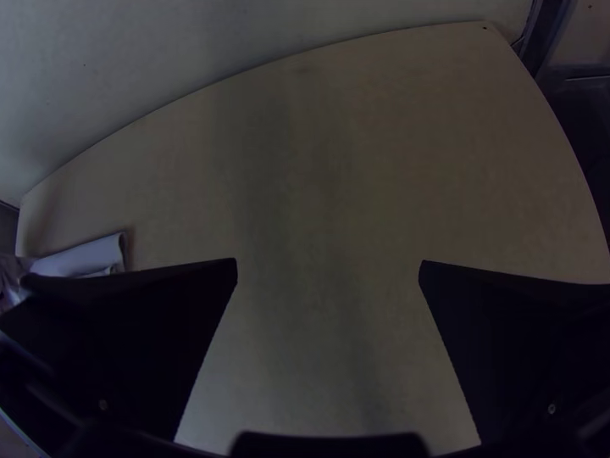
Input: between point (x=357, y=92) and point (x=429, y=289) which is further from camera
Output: point (x=357, y=92)
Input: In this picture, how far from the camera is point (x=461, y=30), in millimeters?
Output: 308 mm
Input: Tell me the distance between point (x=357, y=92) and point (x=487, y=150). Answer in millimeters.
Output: 173 mm
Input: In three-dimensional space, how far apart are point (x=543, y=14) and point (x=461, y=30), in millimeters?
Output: 200 mm
